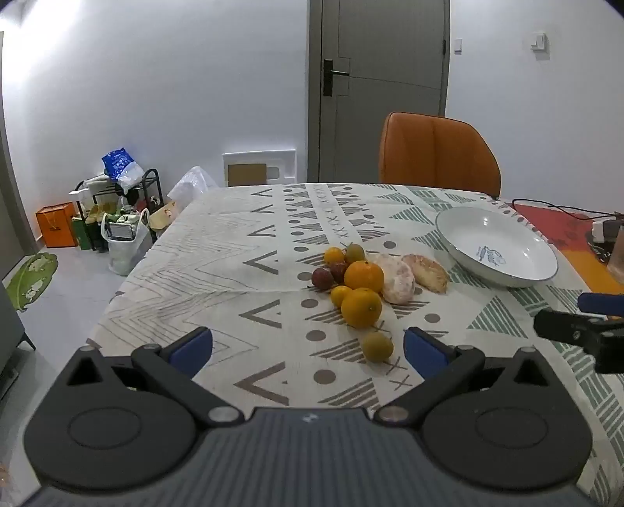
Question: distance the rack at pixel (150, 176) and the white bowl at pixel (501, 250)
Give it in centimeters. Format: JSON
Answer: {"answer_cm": 191.5}

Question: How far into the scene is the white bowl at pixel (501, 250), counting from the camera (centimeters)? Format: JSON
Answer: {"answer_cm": 39.0}

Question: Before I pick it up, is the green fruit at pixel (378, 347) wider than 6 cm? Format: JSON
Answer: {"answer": false}

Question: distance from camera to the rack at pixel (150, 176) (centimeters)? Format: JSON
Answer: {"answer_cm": 164.2}

